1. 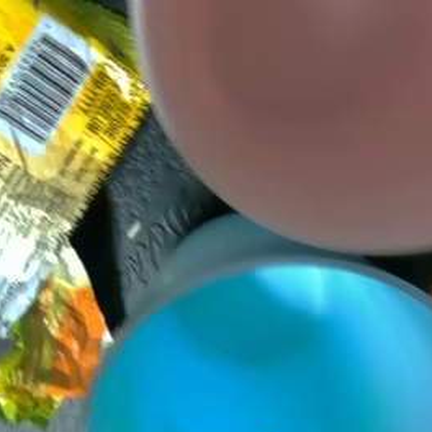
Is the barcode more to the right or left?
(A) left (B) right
(A) left
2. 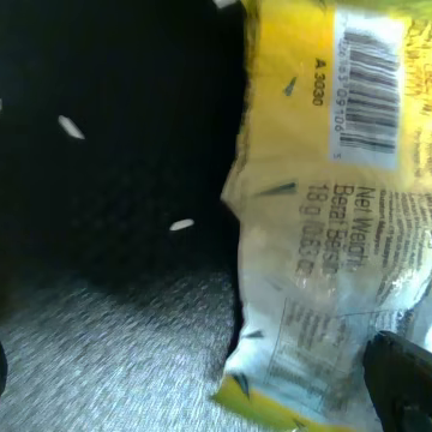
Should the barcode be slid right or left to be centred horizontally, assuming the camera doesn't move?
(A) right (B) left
(B) left
